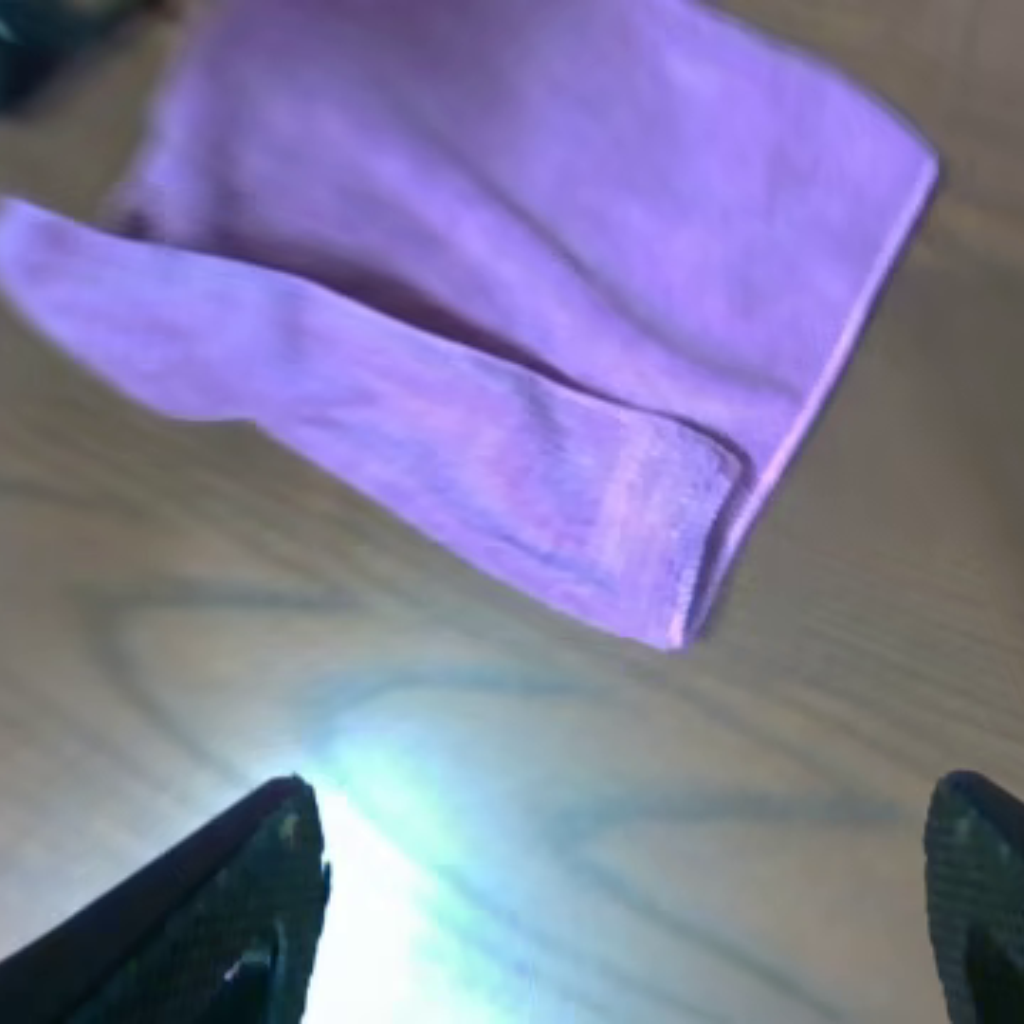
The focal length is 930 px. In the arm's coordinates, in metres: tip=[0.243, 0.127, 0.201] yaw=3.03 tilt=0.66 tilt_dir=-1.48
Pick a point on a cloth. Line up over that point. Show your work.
Cloth: pixel (496, 243)
Going straight down, the gripper lands at: (713, 752)
Error right in the picture ≈ -0.077 m
Error up in the picture ≈ 0.181 m
Picture right, in the arm's axes = (cos(yaw), sin(yaw)) = (cos(3.03), sin(3.03)) = (-0.994, 0.111)
Picture up, in the arm's axes = (-sin(yaw), cos(yaw)) = (-0.111, -0.994)
Move = error right × picture right + error up × picture up = -0.077 × (-0.994, 0.111) + 0.181 × (-0.111, -0.994) = (0.056, -0.188) m
New position = tip + move = (0.243, 0.127) + (0.056, -0.188) = (0.299, -0.061) m
Distance to move = √(0.056² + (-0.188)²) = 0.196 m
Already lined up (within 0.02 m)? 0.196 ≥ 0.02, so no
